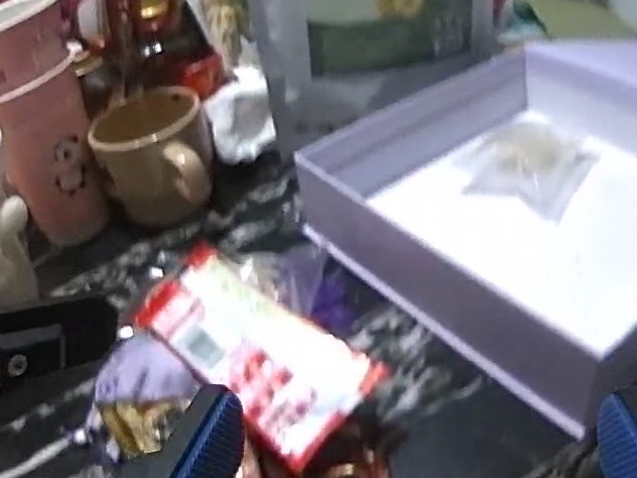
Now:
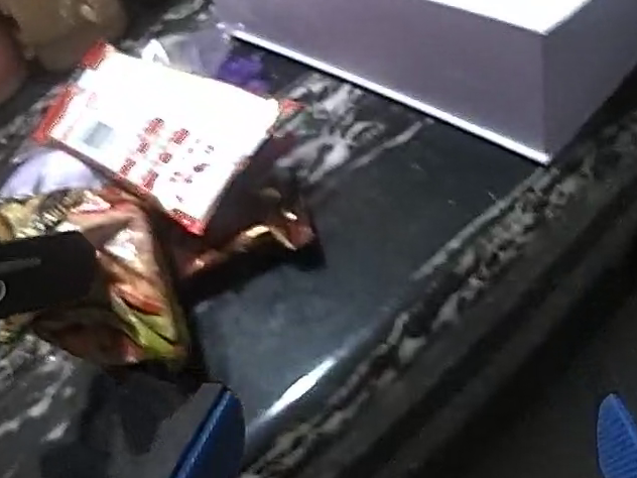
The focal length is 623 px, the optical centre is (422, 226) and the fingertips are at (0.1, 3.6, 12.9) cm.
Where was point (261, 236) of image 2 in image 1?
[347, 477]
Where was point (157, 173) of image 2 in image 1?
[262, 406]
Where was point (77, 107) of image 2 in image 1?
[180, 307]
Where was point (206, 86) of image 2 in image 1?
[306, 332]
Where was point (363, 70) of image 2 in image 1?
[436, 317]
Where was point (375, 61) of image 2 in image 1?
[448, 315]
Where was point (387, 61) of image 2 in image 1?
[459, 319]
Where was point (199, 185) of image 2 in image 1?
[299, 428]
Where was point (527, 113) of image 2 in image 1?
[574, 400]
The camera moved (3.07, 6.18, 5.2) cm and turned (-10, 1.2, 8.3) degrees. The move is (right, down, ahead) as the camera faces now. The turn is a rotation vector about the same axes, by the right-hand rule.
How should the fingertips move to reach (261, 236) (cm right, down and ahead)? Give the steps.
In image 1: (347, 477)
Lens distortion: too large to triangulate
Estimated depth: about 21.2 cm
Right of the camera = (x - centre x) * depth / focal length = (261 - 422) * 21.2 / 623 = -5.5 cm
Down from the camera = (y - centre y) * depth / focal length = (236 - 226) * 21.2 / 623 = 0.3 cm
From the fingertips = (right, down, depth) - fingertips = (-5.5, 0.3, 21.2) - (0.1, 3.6, 12.9) = (-5.6, -3.3, 8.3) cm
Between the fingers? no
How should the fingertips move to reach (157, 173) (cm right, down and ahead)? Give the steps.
In image 1: (262, 406)
Lens distortion: too large to triangulate
Estimated depth: about 21.5 cm
Right of the camera: about -9.8 cm
Down from the camera: about -1.9 cm
From the fingertips = (right, down, depth) - fingertips = (-9.8, -1.9, 21.5) - (0.1, 3.6, 12.9) = (-9.9, -5.5, 8.6) cm
Between the fingers? no
